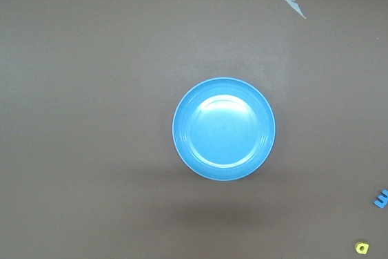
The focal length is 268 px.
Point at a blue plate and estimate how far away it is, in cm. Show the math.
Location: (224, 130)
Edges: (171, 129), (275, 129)
Size in the image = 275 - 171 = 104 px
Real size ≈ 19.9 cm
Distance = focal length × real size / size in the image = 268 × 19.9 / 104 = 51.3 cm
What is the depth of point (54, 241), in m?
0.58
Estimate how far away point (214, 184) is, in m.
0.56
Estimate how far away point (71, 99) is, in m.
0.52
